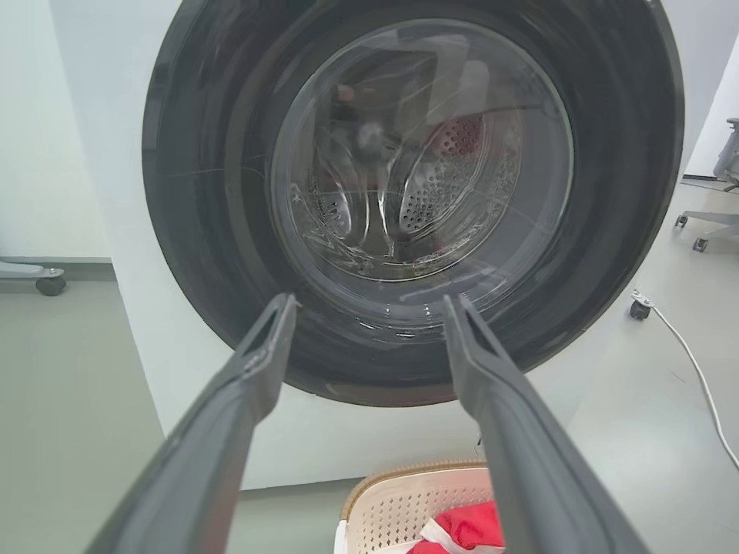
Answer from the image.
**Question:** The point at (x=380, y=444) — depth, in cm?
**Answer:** 53.8 centimetres.

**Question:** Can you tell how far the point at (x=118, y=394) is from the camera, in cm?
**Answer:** 71.5 centimetres.

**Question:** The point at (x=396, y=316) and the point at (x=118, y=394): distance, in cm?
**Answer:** 62.8 centimetres.

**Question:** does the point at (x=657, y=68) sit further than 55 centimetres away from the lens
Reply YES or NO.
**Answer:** NO.

